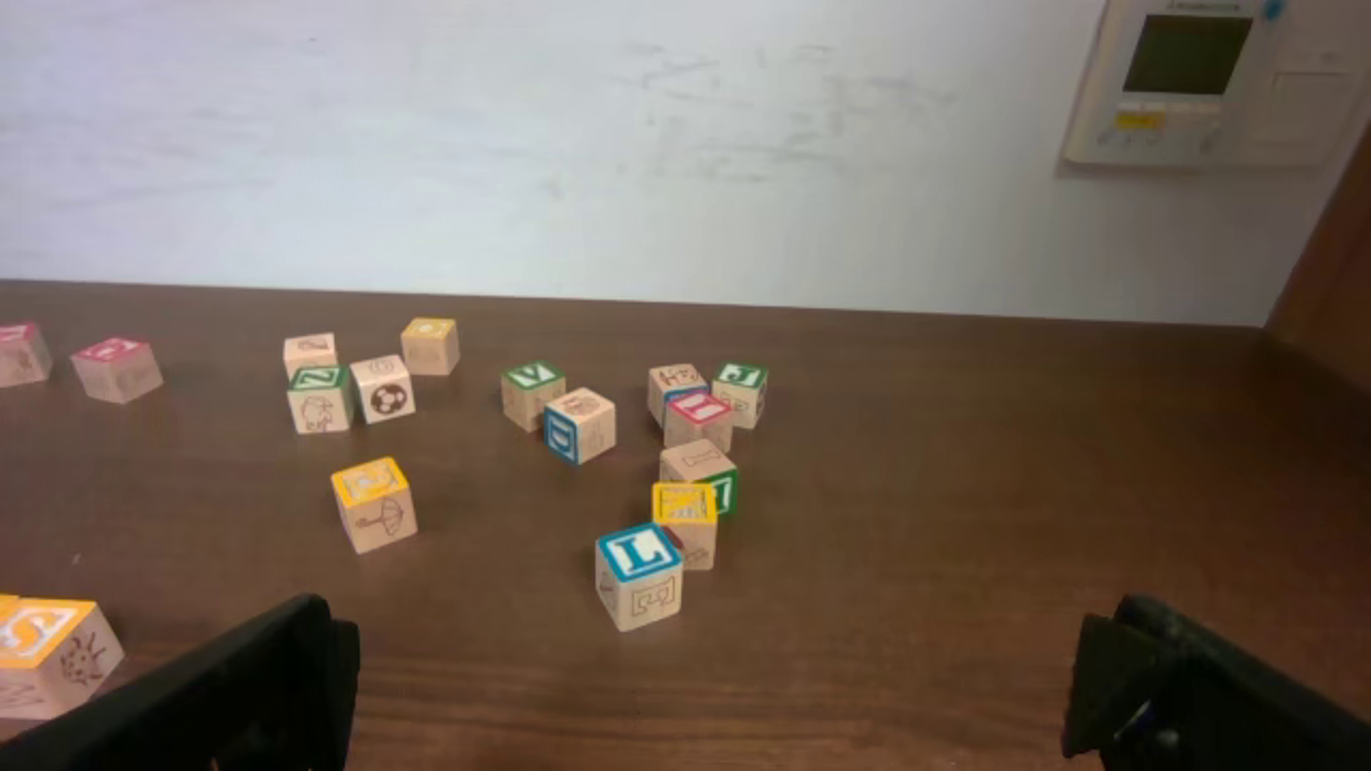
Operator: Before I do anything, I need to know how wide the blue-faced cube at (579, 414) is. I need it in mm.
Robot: 46 millimetres
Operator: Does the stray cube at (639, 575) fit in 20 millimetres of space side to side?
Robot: no
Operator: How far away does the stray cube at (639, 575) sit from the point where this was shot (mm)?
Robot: 293 millimetres
